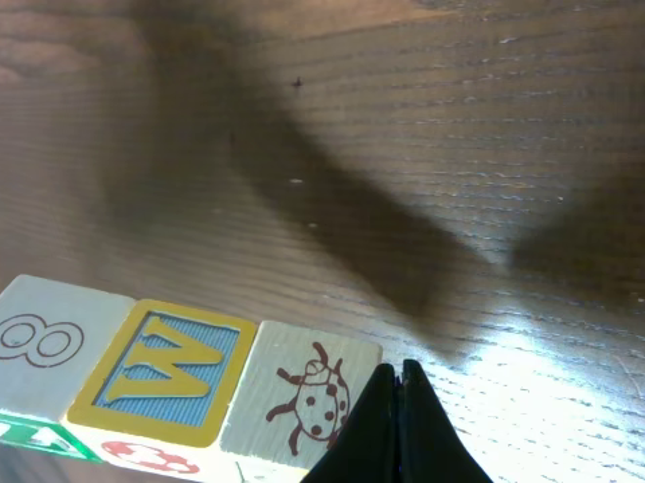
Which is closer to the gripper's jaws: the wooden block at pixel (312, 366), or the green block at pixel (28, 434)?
It's the wooden block.

